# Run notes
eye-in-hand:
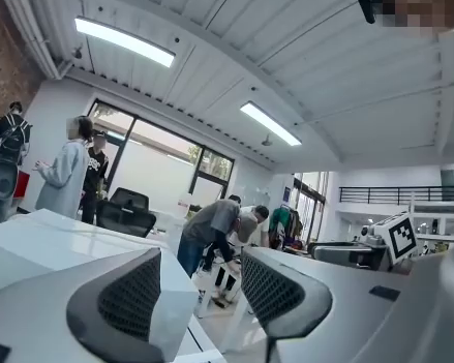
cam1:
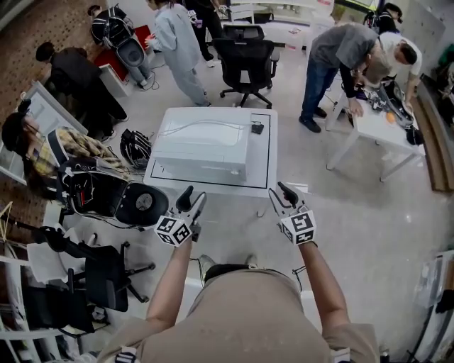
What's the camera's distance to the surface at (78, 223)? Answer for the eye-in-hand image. Roughly 0.37 metres.
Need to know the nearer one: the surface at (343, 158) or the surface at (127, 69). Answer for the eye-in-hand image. The surface at (127, 69) is in front.
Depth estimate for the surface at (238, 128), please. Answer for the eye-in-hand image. About 3.27 metres from the camera.
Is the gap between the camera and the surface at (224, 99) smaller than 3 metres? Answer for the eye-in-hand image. yes
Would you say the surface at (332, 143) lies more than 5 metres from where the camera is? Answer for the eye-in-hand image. no
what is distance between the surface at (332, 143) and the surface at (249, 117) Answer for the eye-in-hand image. 1.69 metres
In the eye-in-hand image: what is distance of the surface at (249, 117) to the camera 2.75 metres or so.
